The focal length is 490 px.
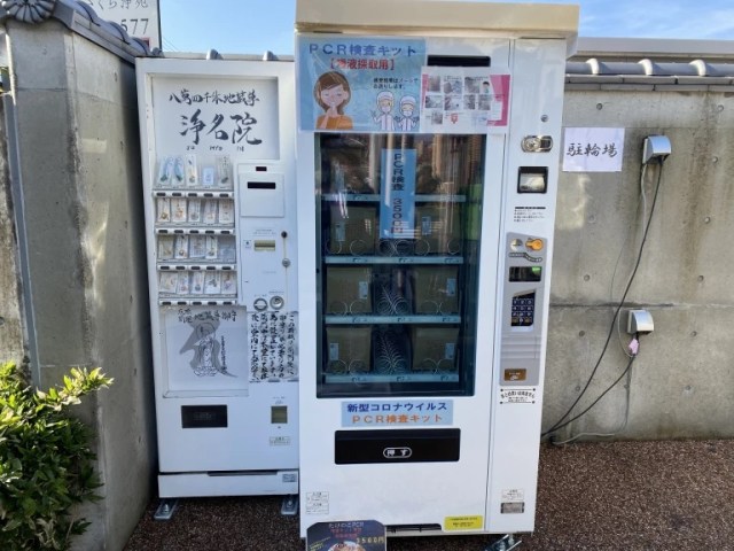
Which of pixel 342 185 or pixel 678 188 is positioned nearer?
pixel 342 185

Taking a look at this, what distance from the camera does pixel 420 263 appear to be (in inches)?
92.4

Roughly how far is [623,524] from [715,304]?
5.23 ft

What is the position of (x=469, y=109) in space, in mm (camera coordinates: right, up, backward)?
(414, 669, -1990)

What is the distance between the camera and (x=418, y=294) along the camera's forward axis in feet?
8.10

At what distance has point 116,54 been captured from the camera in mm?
2279

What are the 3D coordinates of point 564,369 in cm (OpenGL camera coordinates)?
(132, -62, -328)

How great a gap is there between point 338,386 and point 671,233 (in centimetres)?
237

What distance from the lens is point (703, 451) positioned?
10.7ft

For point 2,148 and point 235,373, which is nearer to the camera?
point 2,148

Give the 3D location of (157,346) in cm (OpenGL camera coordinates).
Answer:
(-109, -37, -258)

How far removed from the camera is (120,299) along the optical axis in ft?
7.67

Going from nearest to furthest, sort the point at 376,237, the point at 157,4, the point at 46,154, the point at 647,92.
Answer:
the point at 46,154 → the point at 376,237 → the point at 647,92 → the point at 157,4

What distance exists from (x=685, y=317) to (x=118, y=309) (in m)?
3.40

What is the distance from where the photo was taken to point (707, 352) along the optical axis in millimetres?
3297

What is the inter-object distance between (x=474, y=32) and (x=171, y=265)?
1765 millimetres

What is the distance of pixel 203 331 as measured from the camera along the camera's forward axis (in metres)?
2.66

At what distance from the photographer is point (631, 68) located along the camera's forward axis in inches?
125

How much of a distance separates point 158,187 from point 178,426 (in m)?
1.26

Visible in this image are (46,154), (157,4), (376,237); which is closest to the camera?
(46,154)

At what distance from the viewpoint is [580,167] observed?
10.1ft

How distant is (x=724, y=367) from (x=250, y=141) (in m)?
3.36

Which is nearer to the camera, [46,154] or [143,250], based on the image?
[46,154]
